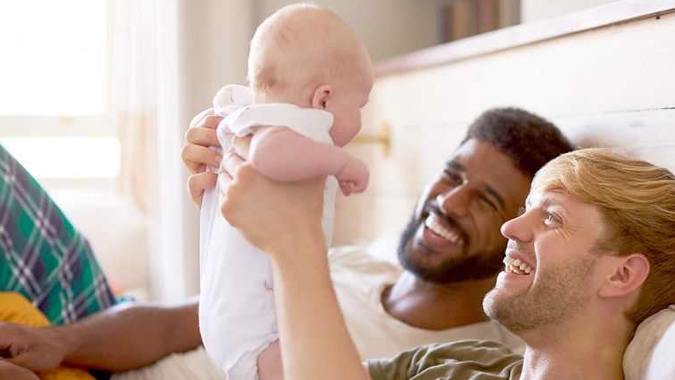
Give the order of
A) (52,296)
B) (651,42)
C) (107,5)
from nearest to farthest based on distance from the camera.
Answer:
(651,42) < (52,296) < (107,5)

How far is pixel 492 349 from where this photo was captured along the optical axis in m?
1.36

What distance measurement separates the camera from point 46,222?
1.78 m

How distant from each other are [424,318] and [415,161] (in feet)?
2.55

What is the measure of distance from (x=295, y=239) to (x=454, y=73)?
4.41ft

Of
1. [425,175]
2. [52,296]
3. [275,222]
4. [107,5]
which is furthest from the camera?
[107,5]

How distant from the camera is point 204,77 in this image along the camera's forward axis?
2.94 metres

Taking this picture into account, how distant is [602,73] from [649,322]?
1.98 ft

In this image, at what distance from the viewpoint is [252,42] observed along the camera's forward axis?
3.42 ft

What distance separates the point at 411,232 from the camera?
185cm

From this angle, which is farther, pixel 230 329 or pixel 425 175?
pixel 425 175

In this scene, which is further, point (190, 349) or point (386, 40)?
point (386, 40)

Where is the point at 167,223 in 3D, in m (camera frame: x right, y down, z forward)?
(-0.66, 0.13, 2.99)

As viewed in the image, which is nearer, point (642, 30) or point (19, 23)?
point (642, 30)

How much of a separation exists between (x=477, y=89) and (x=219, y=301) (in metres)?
1.24

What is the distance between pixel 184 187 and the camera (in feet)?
9.55

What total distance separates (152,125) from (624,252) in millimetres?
2337

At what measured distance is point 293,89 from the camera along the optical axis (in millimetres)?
976

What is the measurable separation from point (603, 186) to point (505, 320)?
0.26m

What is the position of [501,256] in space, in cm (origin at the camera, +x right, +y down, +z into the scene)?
(37, 15, 169)

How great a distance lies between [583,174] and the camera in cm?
120

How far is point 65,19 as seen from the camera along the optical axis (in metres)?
3.29

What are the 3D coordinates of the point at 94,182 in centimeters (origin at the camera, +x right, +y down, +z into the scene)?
(-107, -4, 341)
